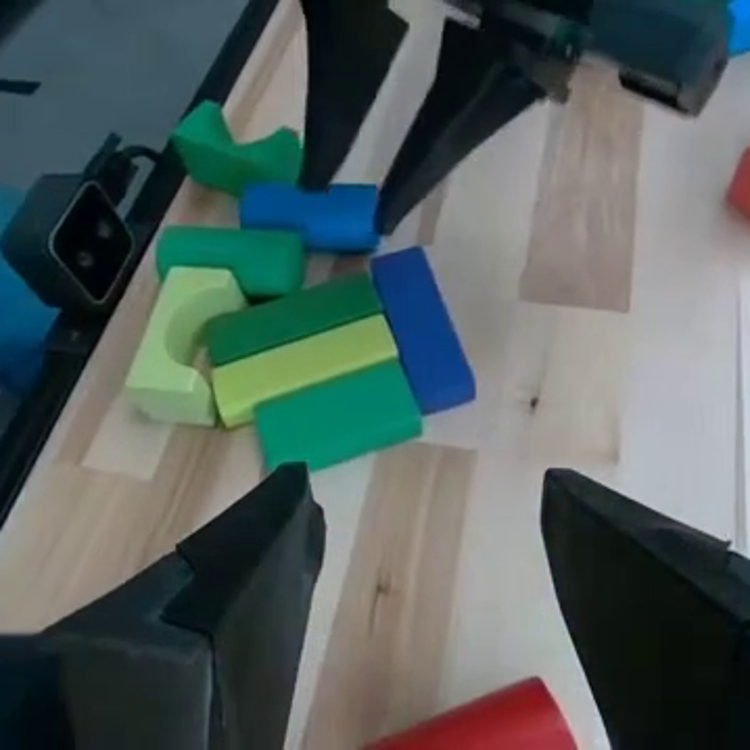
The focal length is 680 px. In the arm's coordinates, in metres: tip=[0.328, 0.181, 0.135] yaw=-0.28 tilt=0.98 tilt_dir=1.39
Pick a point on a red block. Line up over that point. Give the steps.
Red block: pixel (485, 717)
Going straight down, the gripper lands at: (465, 674)
Offset right in the image ≈ 0.006 m
Offset up in the image ≈ -0.016 m
Image right, in the arm's axes = (cos(yaw), sin(yaw)) = (cos(-0.28), sin(-0.28)) = (0.961, -0.276)
Image up, in the arm's axes = (-sin(yaw), cos(yaw)) = (0.276, 0.961)
Move = offset right × image right + offset up × image up = 0.006 × (0.961, -0.276) + (-0.016) × (0.276, 0.961) = (0.001, -0.017) m
New position = tip + move = (0.328, 0.181) + (0.001, -0.017) = (0.329, 0.164) m
Length of the move = √(0.001² + (-0.017)²) = 0.017 m
Lined up before moving (within 0.02 m)? 0.017 < 0.02, so yes
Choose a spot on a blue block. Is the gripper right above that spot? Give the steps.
Blue block: pixel (310, 214)
Going straight down, the gripper lands at: (465, 674)
Offset right in the image ≈ -0.053 m
Offset up in the image ≈ 0.188 m
Image right, in the arm's axes = (cos(yaw), sin(yaw)) = (cos(-0.28), sin(-0.28)) = (0.961, -0.276)
Image up, in the arm's axes = (-sin(yaw), cos(yaw)) = (0.276, 0.961)
Move = offset right × image right + offset up × image up = -0.053 × (0.961, -0.276) + 0.188 × (0.276, 0.961) = (0.001, 0.195) m
New position = tip + move = (0.328, 0.181) + (0.001, 0.195) = (0.329, 0.376) m
Length of the move = √(0.001² + 0.195²) = 0.195 m
Lined up (within 0.02 m)? 0.195 ≥ 0.02, so no
